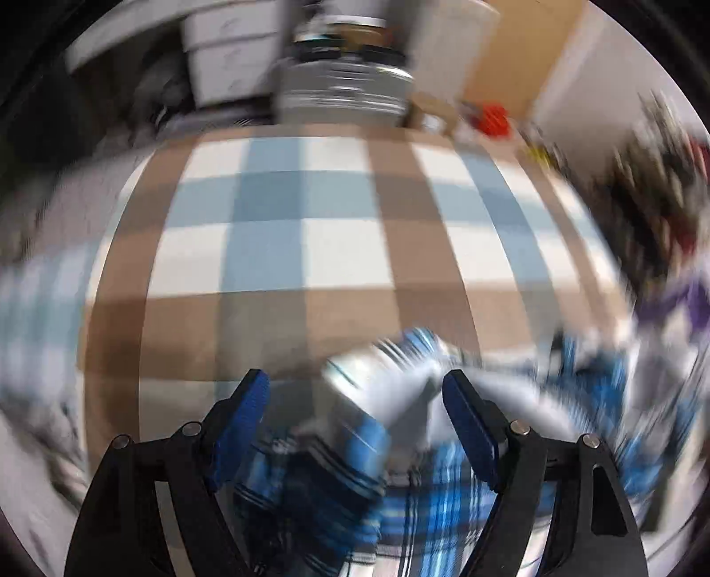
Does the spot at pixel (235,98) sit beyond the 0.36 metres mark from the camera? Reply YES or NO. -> YES
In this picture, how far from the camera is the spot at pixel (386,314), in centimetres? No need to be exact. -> About 17 centimetres
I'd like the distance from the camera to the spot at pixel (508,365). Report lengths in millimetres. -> About 172 millimetres
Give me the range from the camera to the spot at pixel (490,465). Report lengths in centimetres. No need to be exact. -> About 6 centimetres
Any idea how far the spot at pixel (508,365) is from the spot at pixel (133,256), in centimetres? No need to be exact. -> About 29 centimetres
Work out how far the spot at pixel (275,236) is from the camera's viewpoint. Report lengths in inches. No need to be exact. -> About 7 inches
